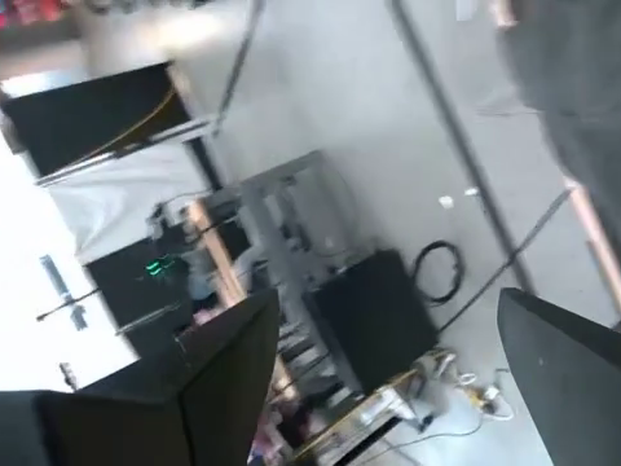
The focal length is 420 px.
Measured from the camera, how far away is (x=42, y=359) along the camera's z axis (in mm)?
3610

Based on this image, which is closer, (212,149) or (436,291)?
(436,291)

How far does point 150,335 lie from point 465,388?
276.0 cm

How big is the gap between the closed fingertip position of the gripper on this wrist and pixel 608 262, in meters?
0.307

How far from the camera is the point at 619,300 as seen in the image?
0.328 metres

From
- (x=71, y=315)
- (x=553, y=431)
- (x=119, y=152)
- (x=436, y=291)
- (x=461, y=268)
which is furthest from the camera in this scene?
(x=119, y=152)

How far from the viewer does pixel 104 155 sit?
13.882ft

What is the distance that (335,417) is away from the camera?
2439mm

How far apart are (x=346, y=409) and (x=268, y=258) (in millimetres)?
1007

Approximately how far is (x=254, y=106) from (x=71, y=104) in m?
2.093

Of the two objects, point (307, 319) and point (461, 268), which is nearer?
point (461, 268)

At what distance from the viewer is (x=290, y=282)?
235.3cm

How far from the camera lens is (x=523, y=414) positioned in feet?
6.568

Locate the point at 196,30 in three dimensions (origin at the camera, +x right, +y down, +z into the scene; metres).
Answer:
(-0.997, -1.784, 3.809)

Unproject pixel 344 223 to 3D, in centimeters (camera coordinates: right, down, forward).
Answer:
(23.6, -6.4, 280.0)

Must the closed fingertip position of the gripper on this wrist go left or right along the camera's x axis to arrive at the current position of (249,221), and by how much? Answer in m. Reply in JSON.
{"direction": "left", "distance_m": 0.373}

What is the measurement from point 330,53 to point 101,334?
121.68 inches

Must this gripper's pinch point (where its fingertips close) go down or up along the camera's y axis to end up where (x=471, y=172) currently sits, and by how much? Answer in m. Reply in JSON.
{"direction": "up", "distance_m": 0.260}

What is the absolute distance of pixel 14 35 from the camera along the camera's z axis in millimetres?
4485

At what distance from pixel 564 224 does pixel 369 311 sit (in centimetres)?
112.6

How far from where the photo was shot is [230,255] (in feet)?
8.065

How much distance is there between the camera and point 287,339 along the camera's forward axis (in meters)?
2.460

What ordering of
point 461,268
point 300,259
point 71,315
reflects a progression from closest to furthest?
1. point 461,268
2. point 300,259
3. point 71,315

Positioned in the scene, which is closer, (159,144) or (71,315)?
(71,315)

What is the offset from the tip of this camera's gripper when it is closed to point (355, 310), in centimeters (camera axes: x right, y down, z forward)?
(21.7, 38.6, 208.4)

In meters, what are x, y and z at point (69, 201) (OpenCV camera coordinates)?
(-2.186, -0.288, 4.049)

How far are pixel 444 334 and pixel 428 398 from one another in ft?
2.650
